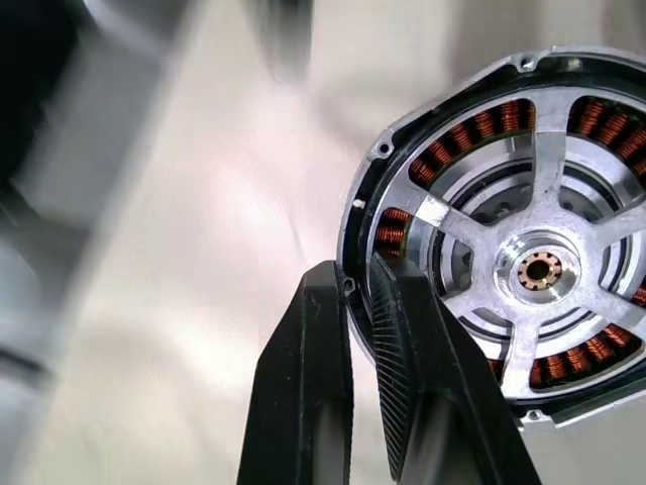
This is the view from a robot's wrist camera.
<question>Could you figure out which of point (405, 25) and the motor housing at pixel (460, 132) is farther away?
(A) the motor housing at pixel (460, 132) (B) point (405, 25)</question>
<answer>B</answer>
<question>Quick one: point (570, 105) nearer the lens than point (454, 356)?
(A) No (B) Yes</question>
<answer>A</answer>
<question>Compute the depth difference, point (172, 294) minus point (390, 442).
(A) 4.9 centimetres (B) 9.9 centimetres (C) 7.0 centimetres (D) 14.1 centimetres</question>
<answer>B</answer>
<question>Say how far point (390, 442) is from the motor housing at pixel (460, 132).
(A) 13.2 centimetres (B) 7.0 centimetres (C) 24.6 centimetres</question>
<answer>B</answer>
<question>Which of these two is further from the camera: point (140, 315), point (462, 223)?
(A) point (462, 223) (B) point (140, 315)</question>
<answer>B</answer>
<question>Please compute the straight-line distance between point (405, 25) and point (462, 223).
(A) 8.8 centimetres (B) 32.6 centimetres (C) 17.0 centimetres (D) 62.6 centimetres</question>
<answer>A</answer>
